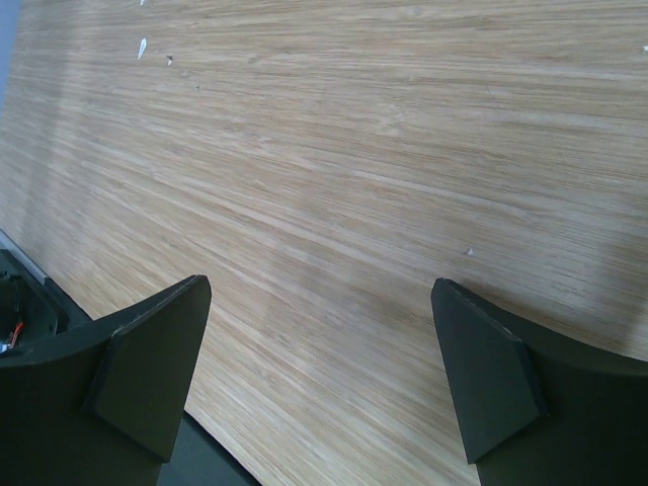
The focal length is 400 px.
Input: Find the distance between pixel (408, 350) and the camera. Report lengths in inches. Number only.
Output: 6.3
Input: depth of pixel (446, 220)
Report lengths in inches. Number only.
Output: 6.1
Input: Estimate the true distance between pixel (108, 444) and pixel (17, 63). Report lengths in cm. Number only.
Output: 60.4
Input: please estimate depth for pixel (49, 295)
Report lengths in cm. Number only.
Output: 37.5
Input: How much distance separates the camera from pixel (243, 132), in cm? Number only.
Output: 23.2
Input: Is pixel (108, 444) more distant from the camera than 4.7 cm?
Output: Yes
